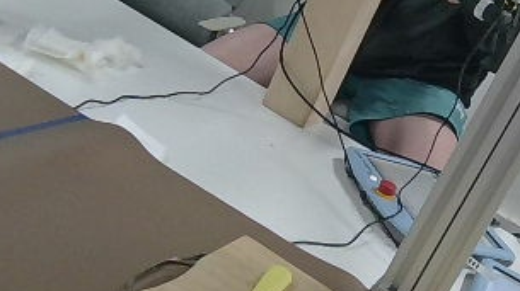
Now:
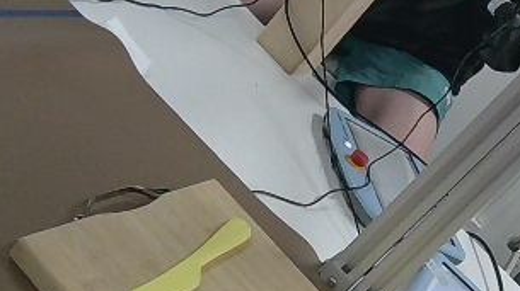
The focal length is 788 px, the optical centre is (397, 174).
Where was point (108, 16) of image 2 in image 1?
[116, 115]
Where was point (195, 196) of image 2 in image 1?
[230, 255]
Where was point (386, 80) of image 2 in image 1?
[396, 110]
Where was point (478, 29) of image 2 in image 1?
[471, 39]
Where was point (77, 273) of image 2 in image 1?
out of view
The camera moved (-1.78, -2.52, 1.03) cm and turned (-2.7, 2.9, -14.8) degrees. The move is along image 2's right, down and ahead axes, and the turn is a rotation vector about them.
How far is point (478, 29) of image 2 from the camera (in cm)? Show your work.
Match in image 1: (471, 39)
Lens distortion: small
Without the rotation = (471, 39) rotated by (2.7, -2.9, 14.8) degrees = (469, 20)
Disparity in x = 469 - 478 = -9 px, too small to triangulate
Depth by eye: about 169.3 cm
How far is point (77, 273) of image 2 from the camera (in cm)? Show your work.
Match in image 1: out of view, so can't triangulate
Depth by eye: about 51.9 cm
